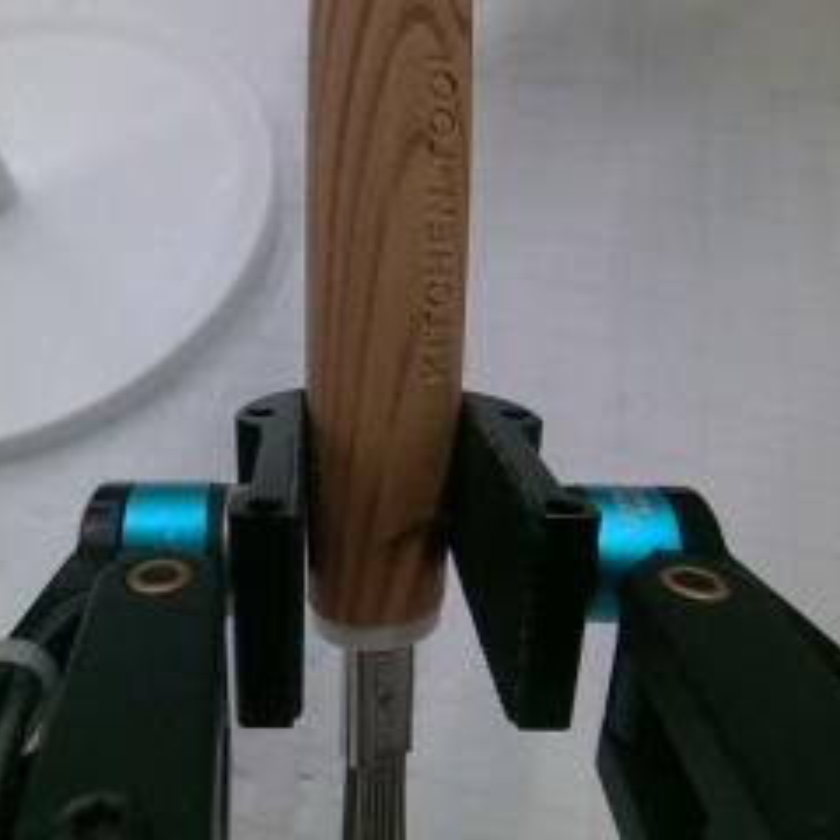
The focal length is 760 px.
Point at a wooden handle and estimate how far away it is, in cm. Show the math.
Position in the image: (386, 43)
Edge pixels: (309, 313), (463, 313)
Apparent span = 463 - 309 = 154 px
Actual span ≈ 1.9 cm
Distance = focal length × actual span / apparent span = 760 × 1.9 / 154 = 9.4 cm
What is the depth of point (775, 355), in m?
0.233
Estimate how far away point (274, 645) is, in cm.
7.8
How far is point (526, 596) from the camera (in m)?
0.072
